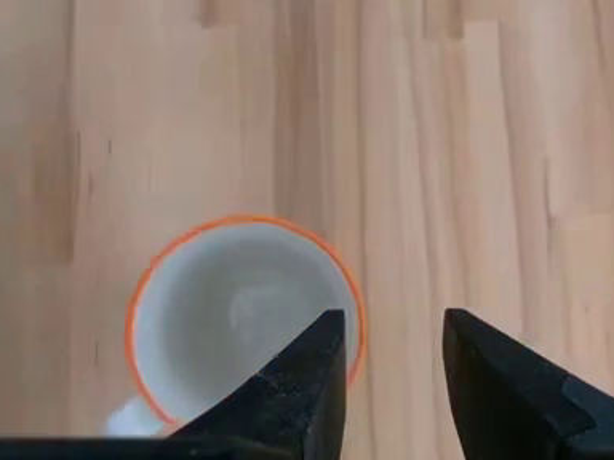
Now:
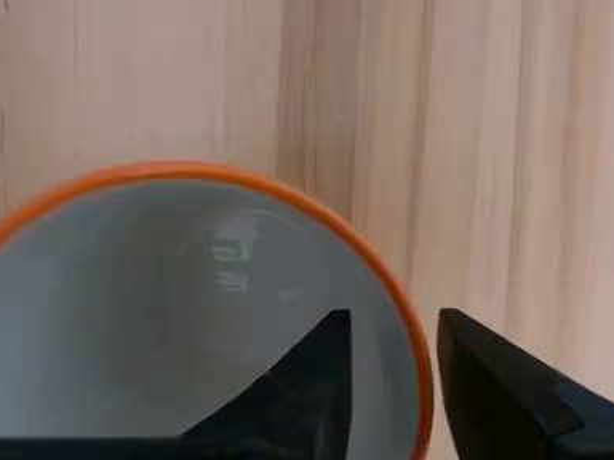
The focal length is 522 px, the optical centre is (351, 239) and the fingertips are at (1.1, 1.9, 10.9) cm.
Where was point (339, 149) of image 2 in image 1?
[313, 222]
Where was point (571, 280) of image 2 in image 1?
[474, 302]
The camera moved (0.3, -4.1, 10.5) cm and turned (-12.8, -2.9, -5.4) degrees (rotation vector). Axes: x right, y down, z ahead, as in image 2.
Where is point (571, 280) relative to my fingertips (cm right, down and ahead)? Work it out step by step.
In image 1: (474, 302)
Lens distortion: small
With the camera's turn undone = (474, 302) rotated by (12.8, 2.9, 5.4) degrees = (501, 198)
Shift in y = 198 - 280 = -82 px
Pixels from centre = 198 - 239 = -41 px
Depth = (focal length * move down - pixels from centre * move ahead) / shift = (522 * (-4.1) - (-41) * 10.5) / (-82) = (-2140.2 - (-430.5)) / (-82) = -1709.7 / (-82) = 20.9 cm
Right of the camera = (x - centre x) * depth / focal length = (571 - 351) * 20.9 / 522 = 8.8 cm
Down from the camera = (y - centre y) * depth / focal length = (280 - 239) * 20.9 / 522 = 1.6 cm
From the fingertips = (right, down, depth) - fingertips = (8.8, 1.6, 20.9) - (1.1, 1.9, 10.9) = (7.7, -0.3, 10.0) cm
If I closed now, would that point be between the fingertips? no
